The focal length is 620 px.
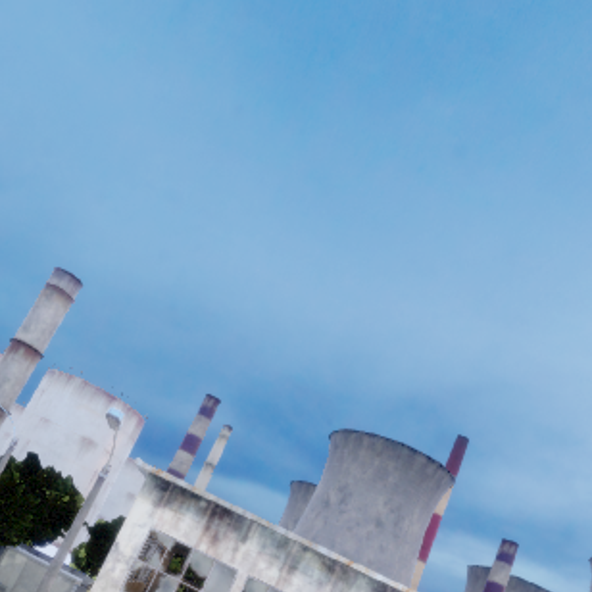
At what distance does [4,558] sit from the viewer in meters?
36.8

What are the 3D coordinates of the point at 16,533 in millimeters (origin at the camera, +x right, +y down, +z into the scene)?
(-19527, 16640, 38313)

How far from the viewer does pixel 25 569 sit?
36.6 metres

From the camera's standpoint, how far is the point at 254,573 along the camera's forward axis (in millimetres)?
21493

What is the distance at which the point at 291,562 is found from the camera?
21897 millimetres

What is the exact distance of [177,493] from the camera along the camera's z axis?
22.4 metres

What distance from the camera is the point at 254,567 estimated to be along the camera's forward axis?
70.8 ft

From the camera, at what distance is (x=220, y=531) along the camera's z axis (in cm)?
2200

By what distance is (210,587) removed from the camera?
4378cm

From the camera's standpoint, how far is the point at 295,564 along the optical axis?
861 inches
